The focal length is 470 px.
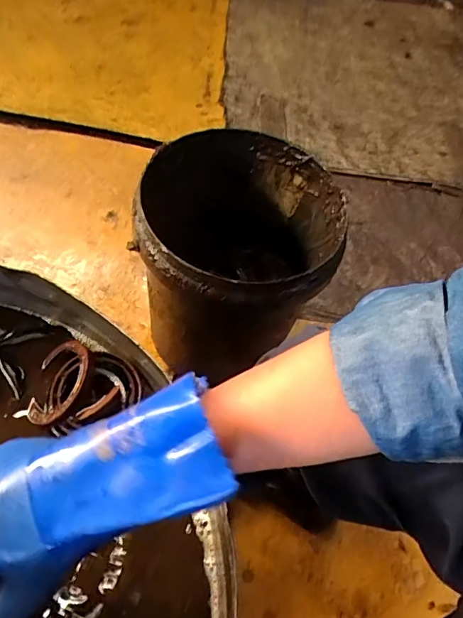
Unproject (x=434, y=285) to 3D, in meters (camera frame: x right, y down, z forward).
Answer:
(0.131, -0.015, 0.300)

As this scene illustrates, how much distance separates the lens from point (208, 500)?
10.36 inches

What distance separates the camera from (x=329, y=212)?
65.1 centimetres

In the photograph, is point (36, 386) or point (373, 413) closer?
point (373, 413)

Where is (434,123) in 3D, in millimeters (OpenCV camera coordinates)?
(463, -422, 1067)

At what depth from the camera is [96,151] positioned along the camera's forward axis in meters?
1.036

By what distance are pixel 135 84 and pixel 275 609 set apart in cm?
115.9

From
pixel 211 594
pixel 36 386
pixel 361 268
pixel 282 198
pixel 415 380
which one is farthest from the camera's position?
pixel 361 268

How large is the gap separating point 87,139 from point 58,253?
0.285 metres

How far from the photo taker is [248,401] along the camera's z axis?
303 mm

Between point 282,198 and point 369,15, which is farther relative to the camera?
point 369,15

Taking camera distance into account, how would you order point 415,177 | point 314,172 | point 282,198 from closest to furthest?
point 314,172, point 282,198, point 415,177

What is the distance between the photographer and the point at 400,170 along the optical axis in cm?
100.7

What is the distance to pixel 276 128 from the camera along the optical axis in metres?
1.060

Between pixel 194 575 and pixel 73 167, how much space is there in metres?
0.889

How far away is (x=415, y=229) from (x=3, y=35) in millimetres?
1274

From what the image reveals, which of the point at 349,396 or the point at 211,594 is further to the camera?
the point at 211,594

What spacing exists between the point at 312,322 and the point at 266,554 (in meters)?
0.398

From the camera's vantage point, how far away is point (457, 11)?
107.0 cm

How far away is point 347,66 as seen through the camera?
3.479 ft

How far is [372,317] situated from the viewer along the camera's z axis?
304 millimetres

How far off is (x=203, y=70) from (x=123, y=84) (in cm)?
20.8

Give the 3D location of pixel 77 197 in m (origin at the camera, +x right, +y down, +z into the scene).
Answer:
(-0.331, -0.240, 1.003)
